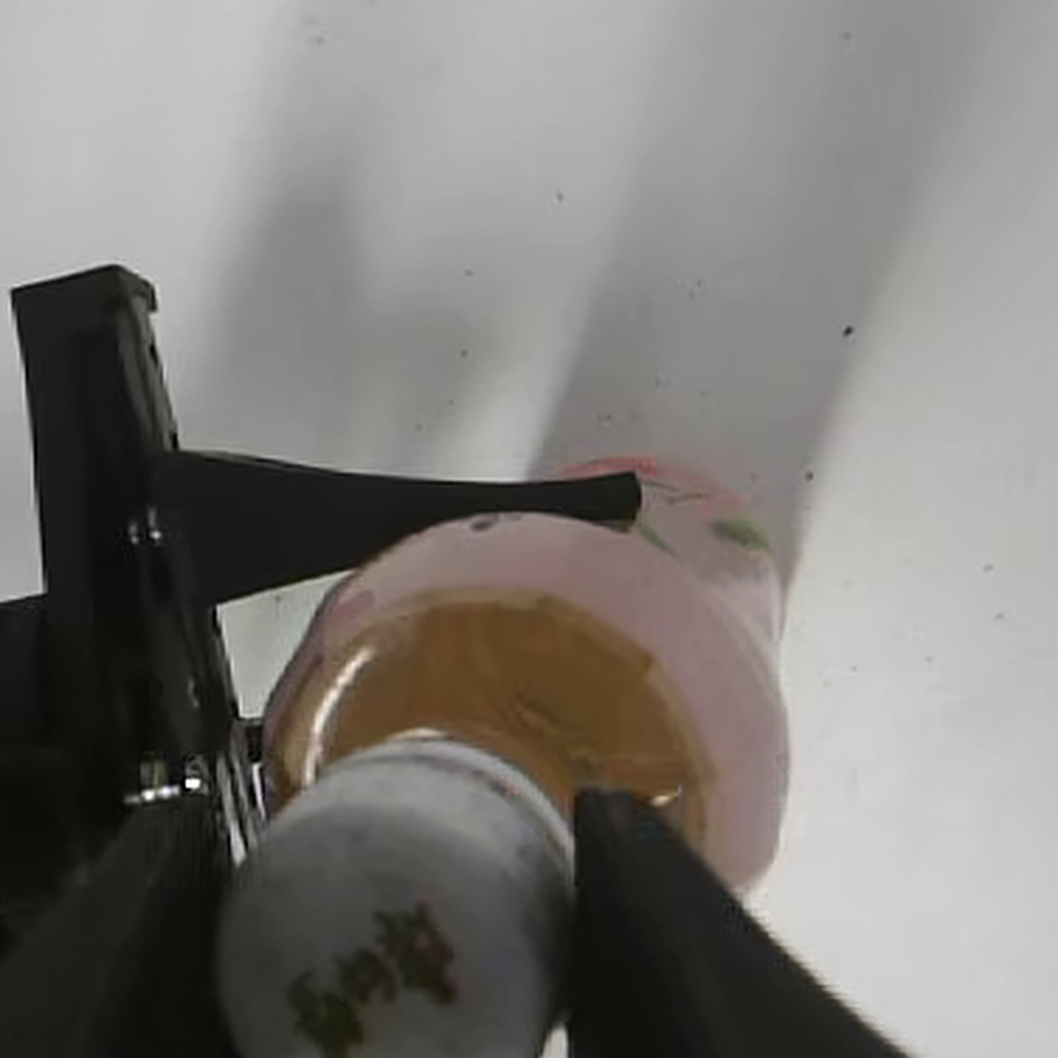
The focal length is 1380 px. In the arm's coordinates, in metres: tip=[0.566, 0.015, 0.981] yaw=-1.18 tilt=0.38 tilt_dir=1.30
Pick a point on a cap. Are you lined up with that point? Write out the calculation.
Cap: pixel (386, 958)
Where the gripper would land: (402, 899)
Gap right in the image ≈ 0.003 m
Gap up in the image ≈ 0.003 m
Image right, in the arm's axes = (cos(yaw), sin(yaw)) = (cos(-1.18), sin(-1.18)) = (0.381, -0.925)
Image up, in the arm's axes = (-sin(yaw), cos(yaw)) = (0.925, 0.381)
Move = gap right × image right + gap up × image up = 0.003 × (0.381, -0.925) + 0.003 × (0.925, 0.381) = (0.004, -0.002) m
New position = tip + move = (0.566, 0.015) + (0.004, -0.002) = (0.570, 0.013) m
Length of the move = √(0.004² + (-0.002)²) = 0.004 m
Lined up (within 0.02 m)? 0.004 < 0.02, so yes
